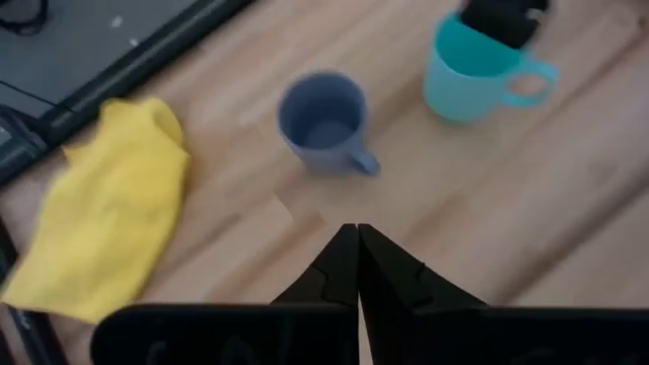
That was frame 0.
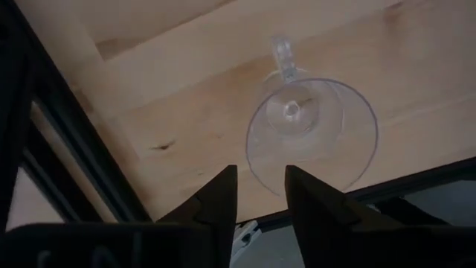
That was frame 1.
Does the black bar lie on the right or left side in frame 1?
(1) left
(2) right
(1) left

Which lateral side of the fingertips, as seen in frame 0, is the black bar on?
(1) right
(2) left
(2) left

